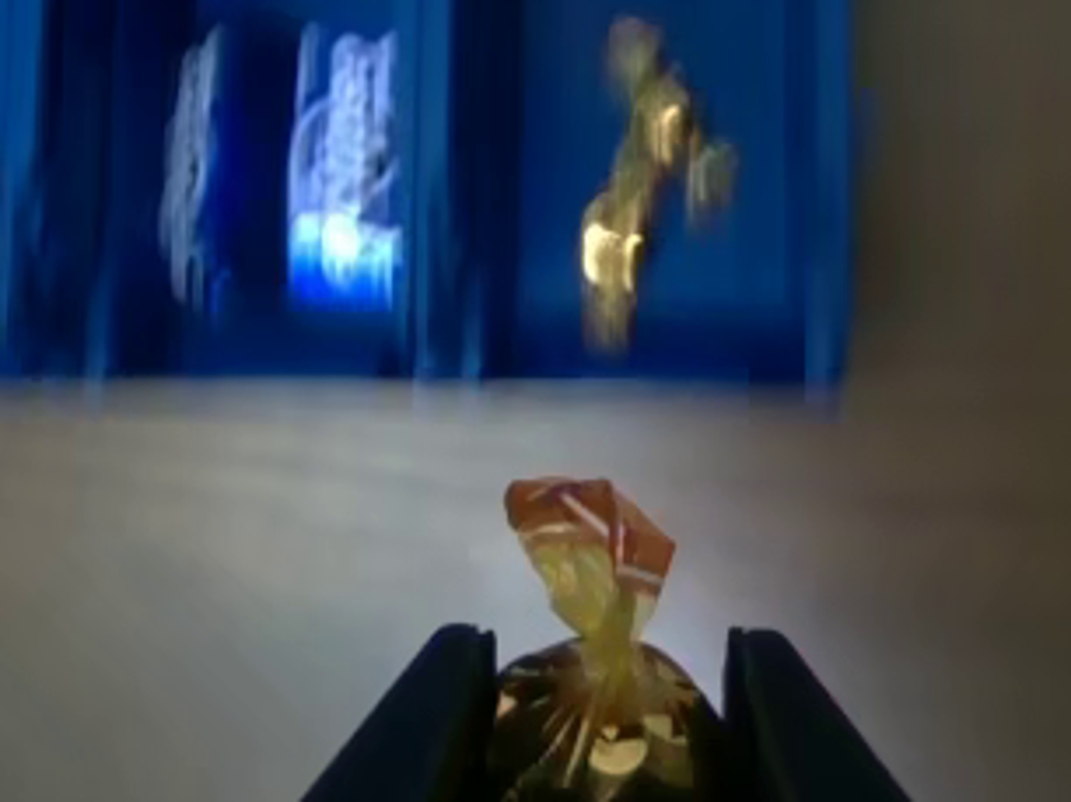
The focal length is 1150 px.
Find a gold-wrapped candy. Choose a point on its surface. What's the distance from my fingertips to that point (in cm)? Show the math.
Where the fingertips would meet: at (643, 622), depth ≈ 9.8 cm
Gold-wrapped candy: at (610, 726), depth ≈ 8.4 cm
Ahead = object depth - fingertip depth = 8.4 - 9.8 = -1.4 cm
Right of the fingertips ≈ -0.2 cm
Down from the fingertips ≈ 0.4 cm
Straight-line distance = √(ahead² + right² + down²) = √((-1.4)² + (-0.2)² + 0.4²) = 1.5 cm
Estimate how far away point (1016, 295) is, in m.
0.328
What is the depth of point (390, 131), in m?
0.306
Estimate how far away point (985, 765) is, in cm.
32.5
